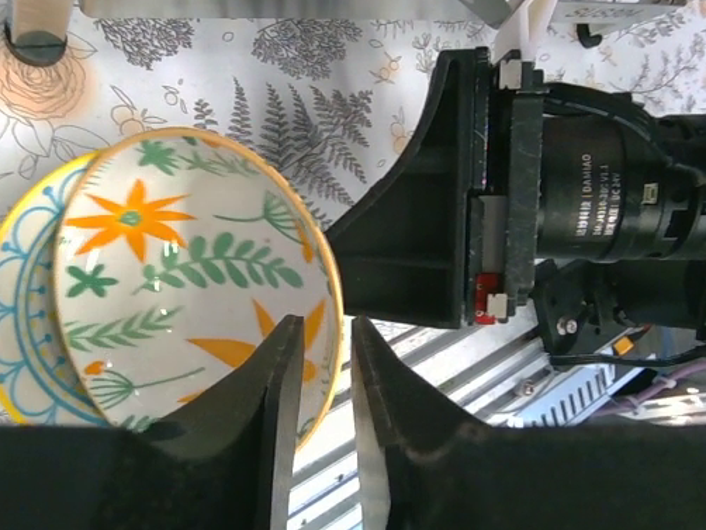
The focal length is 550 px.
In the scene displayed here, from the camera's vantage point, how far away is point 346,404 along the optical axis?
1.027 ft

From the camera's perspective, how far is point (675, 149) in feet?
0.64

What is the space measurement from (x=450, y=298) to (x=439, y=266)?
0.01 m

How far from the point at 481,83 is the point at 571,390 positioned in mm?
303

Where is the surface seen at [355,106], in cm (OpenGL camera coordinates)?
(0.1, 9.1, -31.2)

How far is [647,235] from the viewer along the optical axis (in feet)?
0.65

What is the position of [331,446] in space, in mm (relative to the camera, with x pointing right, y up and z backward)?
(-12, -102, -306)

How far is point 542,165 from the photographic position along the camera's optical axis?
7.68 inches

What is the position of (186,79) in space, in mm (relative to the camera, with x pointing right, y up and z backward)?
(-81, 90, -261)

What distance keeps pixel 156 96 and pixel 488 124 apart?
0.15 metres

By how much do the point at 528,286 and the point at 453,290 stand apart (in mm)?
26

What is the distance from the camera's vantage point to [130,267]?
20.9 cm

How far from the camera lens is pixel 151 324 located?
8.33 inches

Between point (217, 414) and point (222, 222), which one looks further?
point (222, 222)

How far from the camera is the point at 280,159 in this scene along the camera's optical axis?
288 mm

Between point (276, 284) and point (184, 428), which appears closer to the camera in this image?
point (184, 428)

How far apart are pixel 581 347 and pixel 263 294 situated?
11.41 inches

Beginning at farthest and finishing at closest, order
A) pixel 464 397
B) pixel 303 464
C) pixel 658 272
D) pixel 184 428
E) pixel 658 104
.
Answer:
pixel 658 104
pixel 658 272
pixel 464 397
pixel 303 464
pixel 184 428

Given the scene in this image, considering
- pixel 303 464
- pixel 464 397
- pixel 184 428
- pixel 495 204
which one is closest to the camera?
pixel 184 428

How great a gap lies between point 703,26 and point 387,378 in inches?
22.81

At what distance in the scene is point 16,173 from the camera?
22.4 cm

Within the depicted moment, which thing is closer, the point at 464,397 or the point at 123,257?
the point at 123,257

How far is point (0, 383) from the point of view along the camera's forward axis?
7.19 inches
